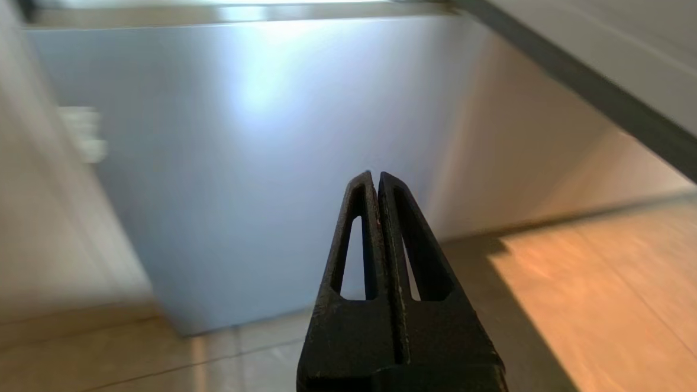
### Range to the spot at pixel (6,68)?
About 19.8 in.

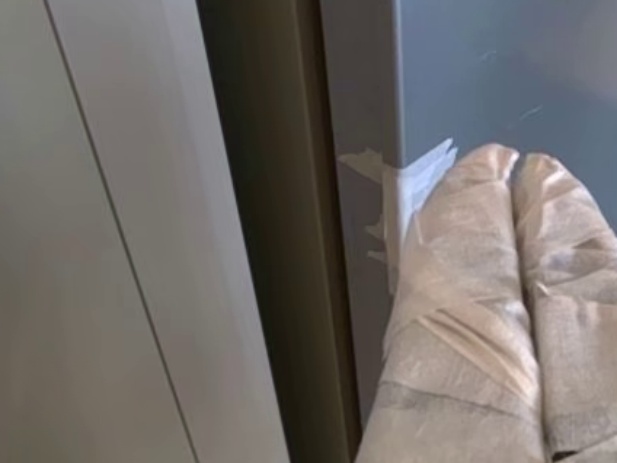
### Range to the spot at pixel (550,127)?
About 21.7 in.

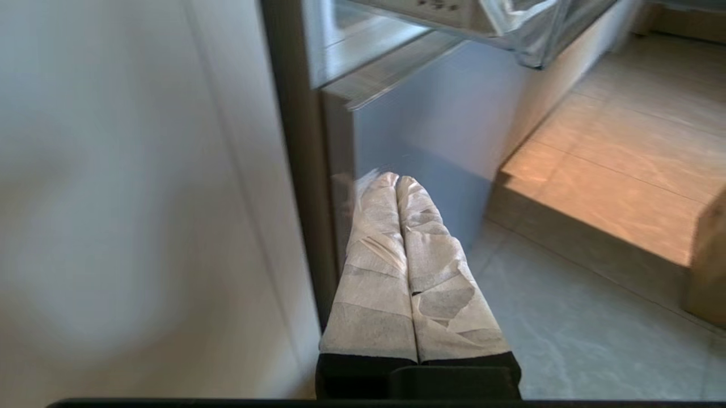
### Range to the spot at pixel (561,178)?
About 57.2 in.

